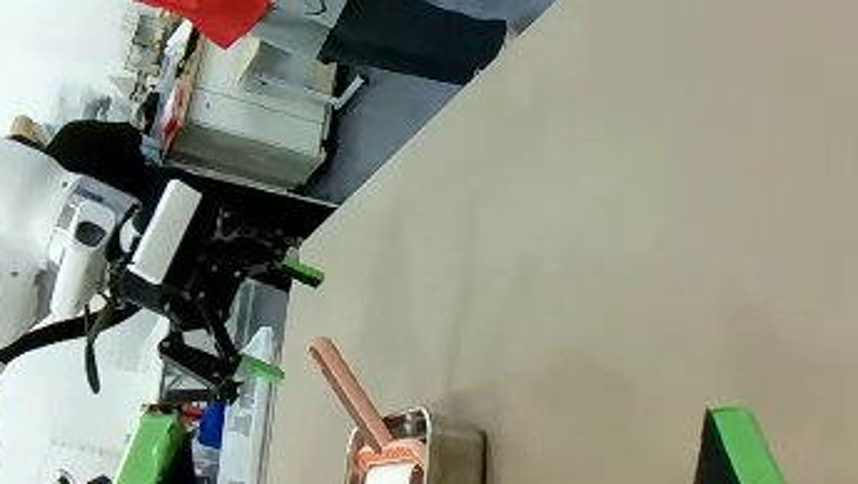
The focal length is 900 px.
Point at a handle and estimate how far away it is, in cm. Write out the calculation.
Pixel: (367, 420)
Endpoints: (319, 339), (382, 447)
Size in the image = √((382 - 319)² + (447 - 339)²) = 125 px
Real size ≈ 10.7 cm
Depth = focal length × real size / size in the image = 900 × 10.7 / 125 = 77.0 cm
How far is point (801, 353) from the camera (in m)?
0.432
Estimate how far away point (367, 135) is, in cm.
376.1
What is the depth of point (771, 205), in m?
0.481
